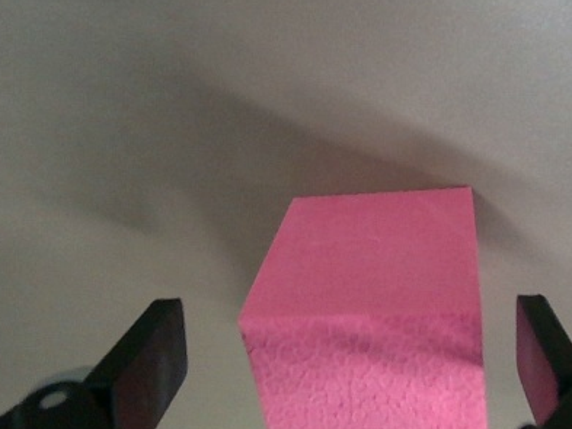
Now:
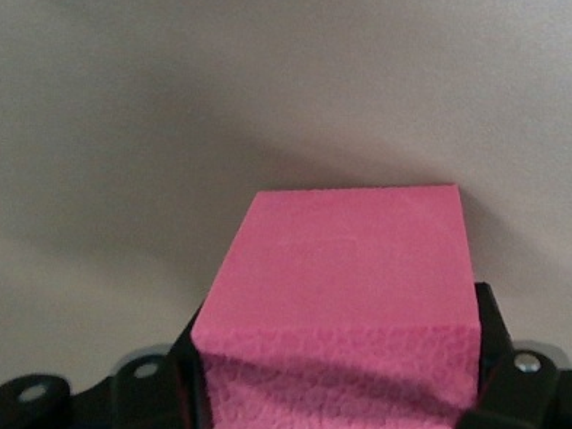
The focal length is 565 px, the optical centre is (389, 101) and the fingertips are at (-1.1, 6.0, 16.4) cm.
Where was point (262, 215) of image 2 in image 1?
[297, 220]
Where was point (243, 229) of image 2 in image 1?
[280, 232]
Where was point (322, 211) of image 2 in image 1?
[349, 215]
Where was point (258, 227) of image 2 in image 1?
[293, 230]
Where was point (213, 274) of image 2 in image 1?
[252, 267]
